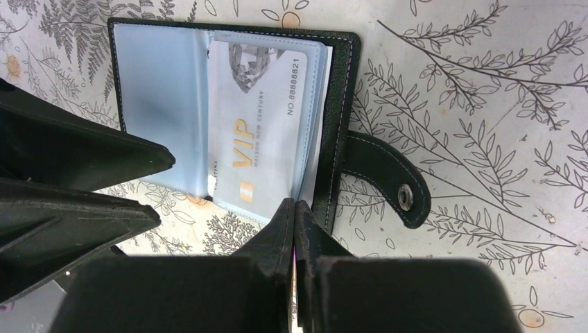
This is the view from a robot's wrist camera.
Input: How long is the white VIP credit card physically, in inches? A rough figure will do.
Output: 3
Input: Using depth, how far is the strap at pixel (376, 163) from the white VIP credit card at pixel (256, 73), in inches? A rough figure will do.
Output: 3
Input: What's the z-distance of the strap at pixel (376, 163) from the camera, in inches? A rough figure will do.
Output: 5
